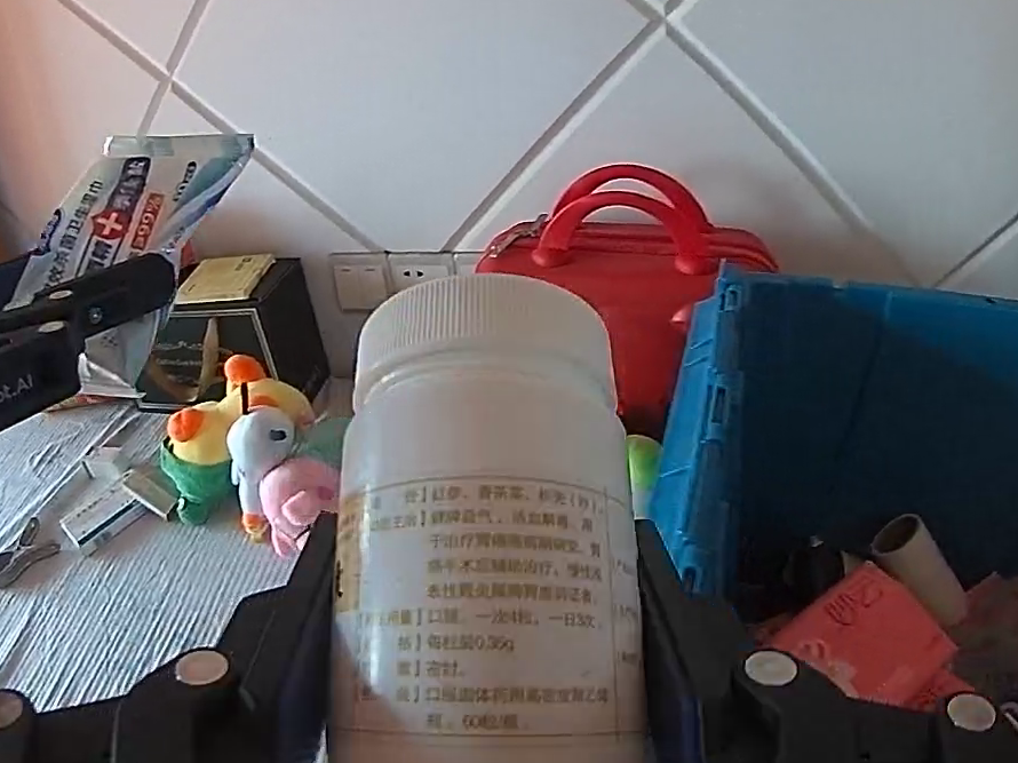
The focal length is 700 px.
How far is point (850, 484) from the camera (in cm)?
49.4
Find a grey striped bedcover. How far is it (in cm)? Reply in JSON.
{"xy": [161, 610], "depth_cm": 64.2}
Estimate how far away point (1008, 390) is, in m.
0.406
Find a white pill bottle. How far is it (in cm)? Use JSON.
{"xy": [490, 554], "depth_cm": 8.4}
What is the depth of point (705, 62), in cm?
62.3
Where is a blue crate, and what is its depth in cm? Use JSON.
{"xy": [994, 405], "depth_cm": 41.6}
